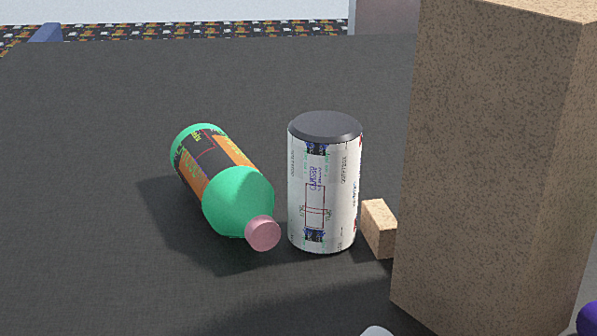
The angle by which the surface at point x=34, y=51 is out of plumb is 90°.
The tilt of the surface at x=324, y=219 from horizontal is 90°.
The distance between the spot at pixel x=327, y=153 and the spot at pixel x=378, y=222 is 9.0 cm.
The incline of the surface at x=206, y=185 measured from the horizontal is 55°.
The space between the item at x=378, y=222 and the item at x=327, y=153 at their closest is 0.8 cm.
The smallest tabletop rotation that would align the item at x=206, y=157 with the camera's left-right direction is 64°.
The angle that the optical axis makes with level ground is 28°.
